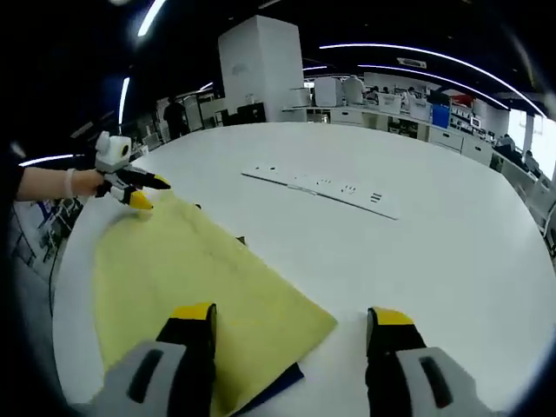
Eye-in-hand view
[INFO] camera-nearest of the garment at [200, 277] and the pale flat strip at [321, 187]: the garment
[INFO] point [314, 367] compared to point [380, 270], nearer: point [314, 367]
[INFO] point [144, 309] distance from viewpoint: 0.12 meters
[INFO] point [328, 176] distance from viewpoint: 0.31 meters
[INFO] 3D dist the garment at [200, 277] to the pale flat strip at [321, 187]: 0.21 meters
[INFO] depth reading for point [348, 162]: 0.36 meters
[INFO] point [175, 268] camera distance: 0.17 meters
